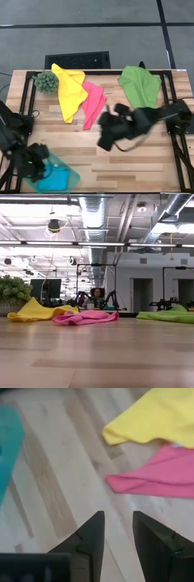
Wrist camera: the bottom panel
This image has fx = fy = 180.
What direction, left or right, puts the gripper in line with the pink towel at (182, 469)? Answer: right
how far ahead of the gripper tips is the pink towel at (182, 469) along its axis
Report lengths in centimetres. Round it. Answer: 29 cm
